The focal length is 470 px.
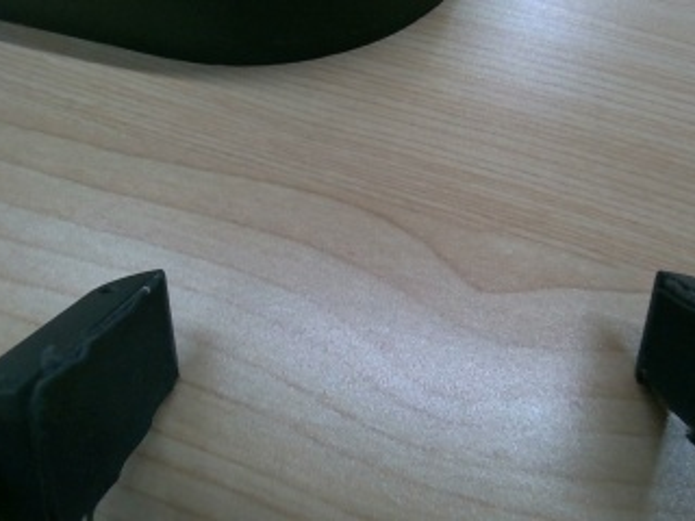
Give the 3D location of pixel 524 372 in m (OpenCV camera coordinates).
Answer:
(0.037, 0.023, 0.096)

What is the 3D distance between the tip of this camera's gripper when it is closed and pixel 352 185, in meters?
0.028

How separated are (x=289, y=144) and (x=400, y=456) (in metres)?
0.080

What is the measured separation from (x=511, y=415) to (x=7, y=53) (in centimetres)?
16.9

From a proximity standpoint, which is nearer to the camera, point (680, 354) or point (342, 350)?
point (680, 354)

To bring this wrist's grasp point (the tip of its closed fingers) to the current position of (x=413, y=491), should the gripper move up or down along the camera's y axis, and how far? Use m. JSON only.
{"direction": "down", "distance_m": 0.037}

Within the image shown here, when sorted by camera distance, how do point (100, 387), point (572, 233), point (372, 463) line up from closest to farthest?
point (100, 387), point (372, 463), point (572, 233)

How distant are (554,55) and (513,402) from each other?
4.02 inches

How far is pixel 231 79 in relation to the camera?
13.5cm

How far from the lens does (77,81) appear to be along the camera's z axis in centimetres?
13.6

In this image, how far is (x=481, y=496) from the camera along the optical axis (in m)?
0.087

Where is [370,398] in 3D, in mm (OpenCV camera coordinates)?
(5, 28, 95)

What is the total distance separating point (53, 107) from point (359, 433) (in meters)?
0.120

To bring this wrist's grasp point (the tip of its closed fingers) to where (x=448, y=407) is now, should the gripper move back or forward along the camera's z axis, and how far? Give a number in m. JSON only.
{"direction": "back", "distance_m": 0.018}

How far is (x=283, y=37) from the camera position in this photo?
13.0 cm

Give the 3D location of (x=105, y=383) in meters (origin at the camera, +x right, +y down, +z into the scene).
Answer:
(-0.033, 0.017, 0.066)

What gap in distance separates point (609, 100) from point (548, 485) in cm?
10.2

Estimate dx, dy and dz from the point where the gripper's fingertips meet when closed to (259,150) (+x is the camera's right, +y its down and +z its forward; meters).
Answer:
(-0.036, -0.035, 0.011)

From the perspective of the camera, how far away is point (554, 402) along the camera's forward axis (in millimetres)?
94

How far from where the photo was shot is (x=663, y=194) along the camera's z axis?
0.114m

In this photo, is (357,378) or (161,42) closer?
(357,378)

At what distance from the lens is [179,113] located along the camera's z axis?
0.130 metres

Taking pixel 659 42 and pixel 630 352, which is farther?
pixel 659 42

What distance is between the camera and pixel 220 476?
0.090 m

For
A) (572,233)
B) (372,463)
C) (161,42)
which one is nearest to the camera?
(372,463)

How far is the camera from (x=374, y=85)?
0.434 feet

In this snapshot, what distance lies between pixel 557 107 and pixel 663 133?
2.9 centimetres
